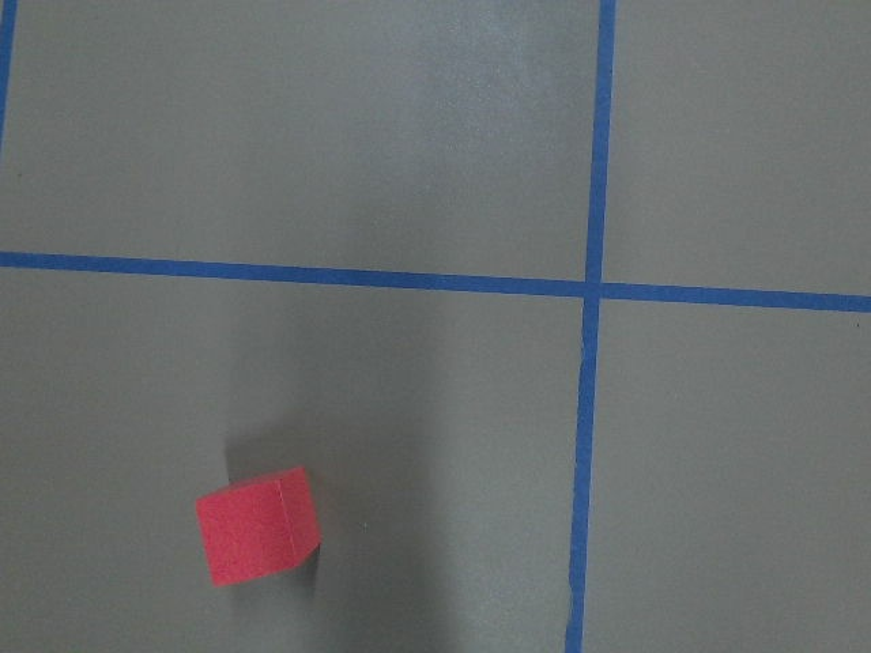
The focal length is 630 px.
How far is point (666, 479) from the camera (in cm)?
38.9
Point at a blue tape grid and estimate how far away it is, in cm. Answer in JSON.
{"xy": [594, 289], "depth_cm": 39.5}
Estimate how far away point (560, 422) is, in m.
0.393
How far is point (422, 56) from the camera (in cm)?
40.7
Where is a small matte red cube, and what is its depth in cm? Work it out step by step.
Location: (259, 523)
Opposite edges: (203, 541), (315, 512)
Size in pixels = √((315 - 203)² + (541 - 512)²) = 116 px
Physical size ≈ 6.8 cm
Depth = focal length × physical size / size in pixels = 630 × 6.8 / 116 = 36.9 cm
